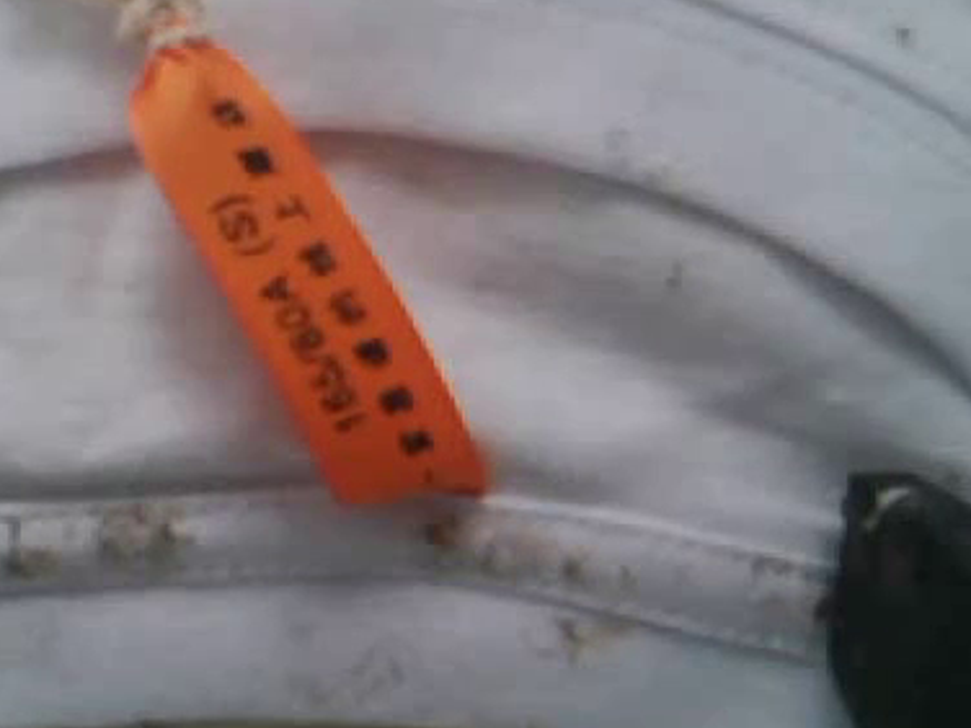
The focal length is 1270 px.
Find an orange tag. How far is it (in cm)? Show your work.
Location: (308, 274)
Opposite edges: (164, 197), (287, 117)
Span in the image = sqrt((287 - 164)^2 + (197 - 117)^2) = 147 px
Real span ≈ 1.2 cm
Distance = focal length * real span / span in the image = 1270 * 1.2 / 147 = 10.4 cm
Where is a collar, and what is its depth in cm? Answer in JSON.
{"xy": [662, 65], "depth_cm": 11.2}
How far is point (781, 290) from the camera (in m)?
0.12
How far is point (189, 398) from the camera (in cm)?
11.4
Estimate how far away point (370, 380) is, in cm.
10.4
